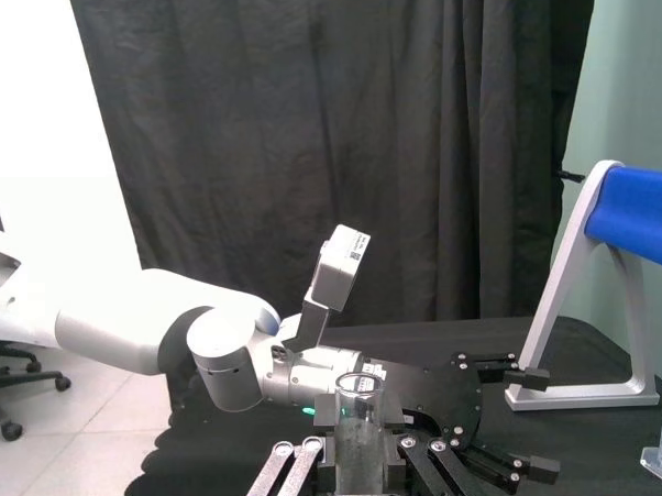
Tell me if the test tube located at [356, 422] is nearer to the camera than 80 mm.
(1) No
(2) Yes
1

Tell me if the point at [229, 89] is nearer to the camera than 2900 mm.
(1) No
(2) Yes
2

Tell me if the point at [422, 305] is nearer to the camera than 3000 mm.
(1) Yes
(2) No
1

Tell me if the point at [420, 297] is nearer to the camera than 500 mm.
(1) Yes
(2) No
2

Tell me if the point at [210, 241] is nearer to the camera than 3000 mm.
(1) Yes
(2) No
1

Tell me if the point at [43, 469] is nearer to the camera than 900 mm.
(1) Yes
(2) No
2

